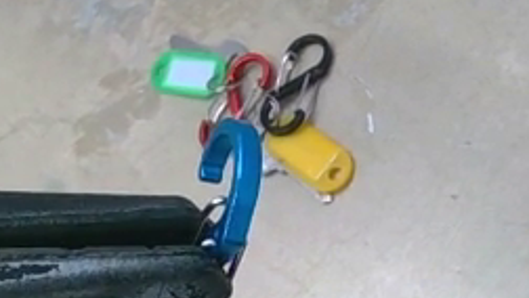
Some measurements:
From the camera's view, to catch the yellow tag at (x=309, y=152) before it topples sideways into the green tag at (x=183, y=72), put the support on its right or left side?
A) right B) left
Answer: B) left
If this image were a map with north pointing up, which of the yellow tag at (x=309, y=152) or the green tag at (x=183, y=72) would lie further north?
A) the green tag B) the yellow tag
Answer: A) the green tag
If the arms must not cross, with one working from the image's left and the other from its right, which object goes to the right arm, the yellow tag at (x=309, y=152) or the green tag at (x=183, y=72)?
A) the yellow tag B) the green tag
Answer: A) the yellow tag
Treated as a south-up map, would the green tag at (x=183, y=72) lie to the north of the yellow tag at (x=309, y=152)?
A) no B) yes
Answer: A) no
